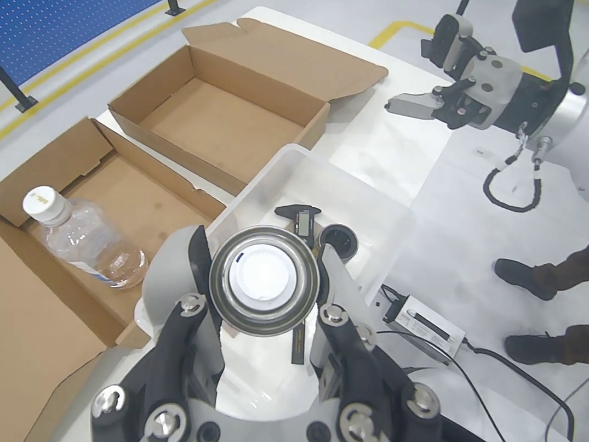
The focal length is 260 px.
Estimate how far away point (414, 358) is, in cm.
97.0
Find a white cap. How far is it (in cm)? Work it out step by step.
Location: (43, 204)
Edges: (36, 220), (57, 192)
Span in pixels = √((57 - 36)² + (220 - 192)²) = 35 px
True span ≈ 3.1 cm
Depth = focal length · true span / span in pixels = 260 · 3.1 / 35 = 23.0 cm
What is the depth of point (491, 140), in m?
1.438
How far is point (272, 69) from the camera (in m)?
0.485
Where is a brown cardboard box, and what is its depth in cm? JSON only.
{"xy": [13, 328], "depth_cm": 31.0}
